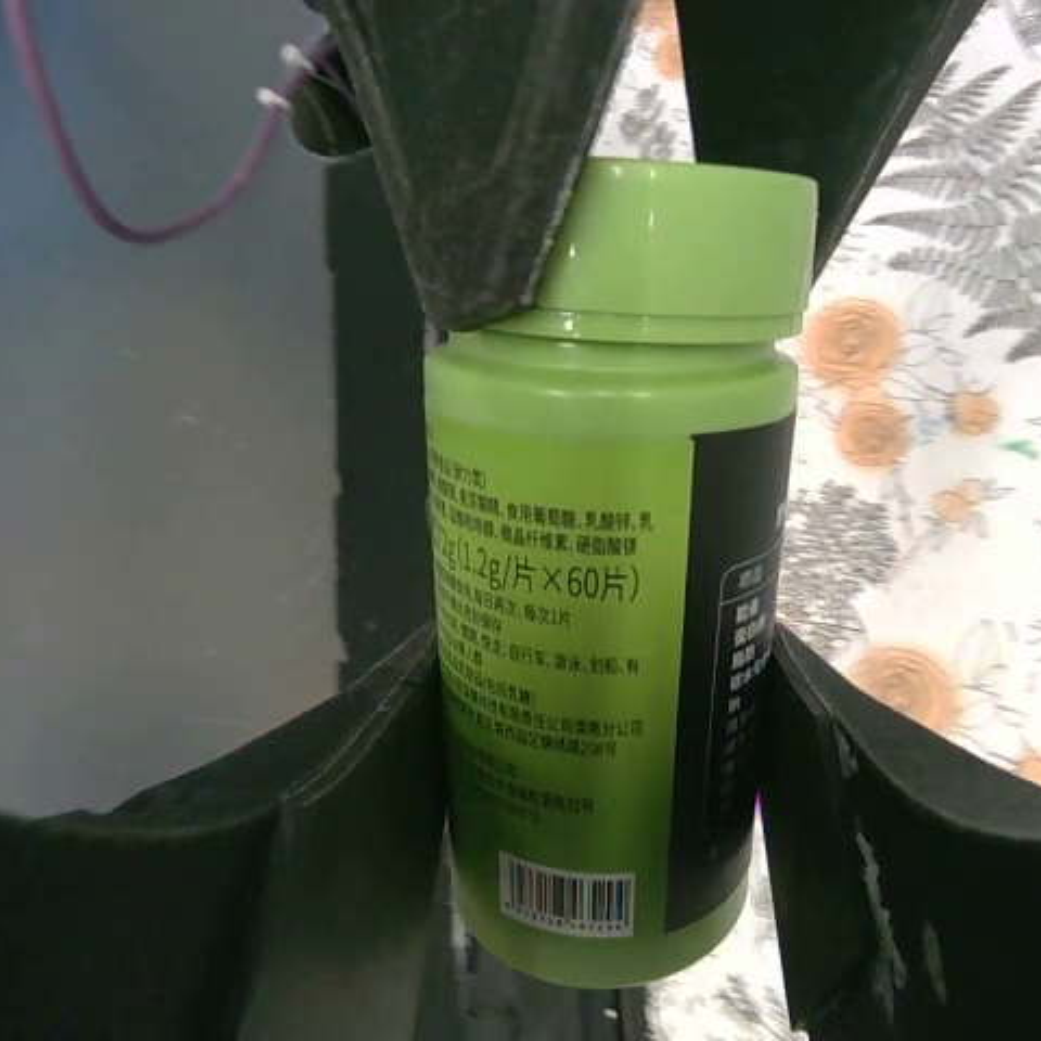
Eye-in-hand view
**Can you tell whether the green bottle seen at x=593, y=651 is broader than 11 centimetres? Yes or no?**
No

**distance camera the cap seen at x=671, y=250
Spell it out.**
Nine centimetres

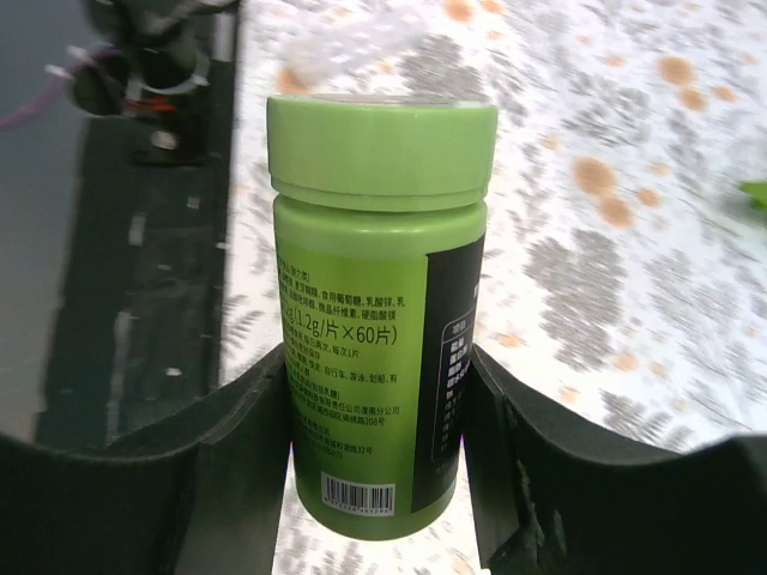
**Can you tell whether the label seen at x=360, y=361 is broader than 10 centimetres? Yes or no?**
No

**distance camera the label seen at x=360, y=361
Spell it out.**
Ten centimetres

